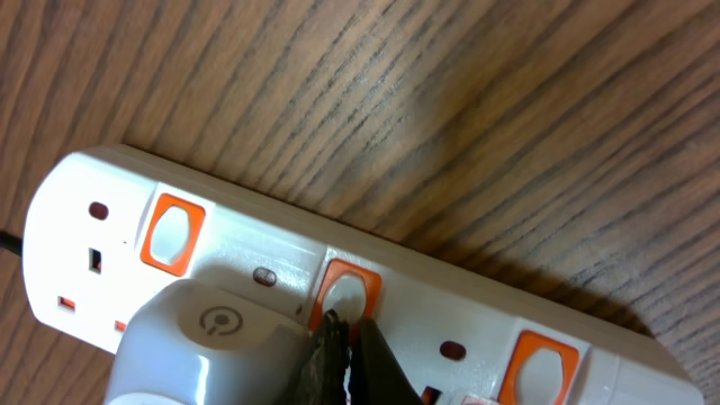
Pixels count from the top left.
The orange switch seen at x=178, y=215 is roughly 1.5 cm across.
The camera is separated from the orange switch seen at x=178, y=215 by 10.5 cm.
